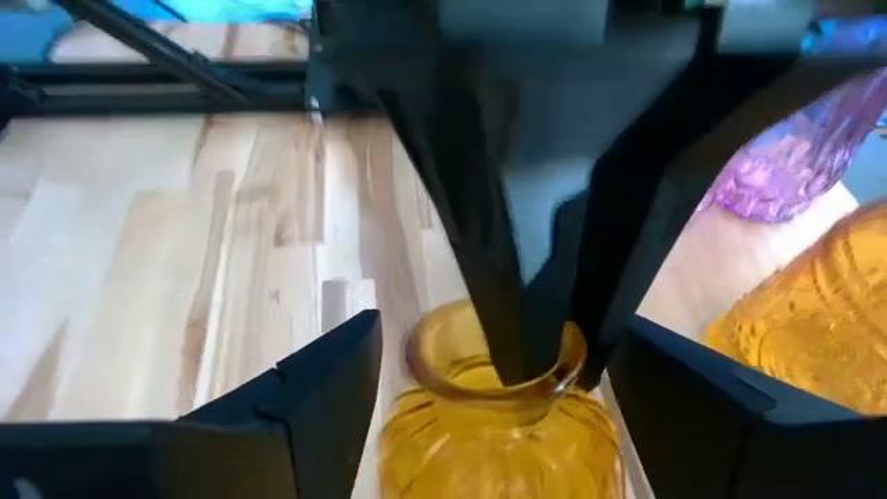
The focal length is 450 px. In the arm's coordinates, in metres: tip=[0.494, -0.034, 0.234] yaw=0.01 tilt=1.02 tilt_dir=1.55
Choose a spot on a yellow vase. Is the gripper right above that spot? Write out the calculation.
Yellow vase: at (485, 441)
Spot straight below the gripper: (496, 327)
Gap right in the picture ≈ -0.005 m
Gap up in the picture ≈ -0.029 m
Picture right, in the arm's axes = (cos(yaw), sin(yaw)) = (cos(0.01), sin(0.01)) = (1.000, 0.010)
Picture up, in the arm's axes = (-sin(yaw), cos(yaw)) = (-0.010, 1.000)
Move = gap right × picture right + gap up × picture up = -0.005 × (1.000, 0.010) + (-0.029) × (-0.010, 1.000) = (-0.005, -0.029) m
Target = tip + move = (0.494, -0.034) + (-0.005, -0.029) = (0.489, -0.063) m
Distance to move = √((-0.005)² + (-0.029)²) = 0.029 m
Lined up (within 0.02 m)? 0.029 ≥ 0.02, so no
